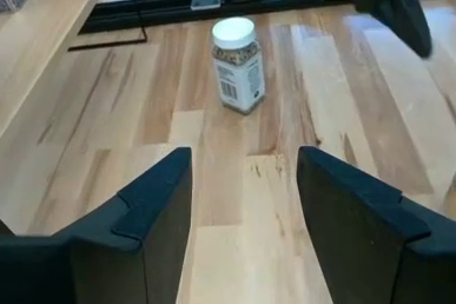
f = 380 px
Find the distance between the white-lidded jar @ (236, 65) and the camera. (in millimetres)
412 millimetres
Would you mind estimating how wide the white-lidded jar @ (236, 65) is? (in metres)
0.052 metres
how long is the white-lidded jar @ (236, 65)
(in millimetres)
113 millimetres
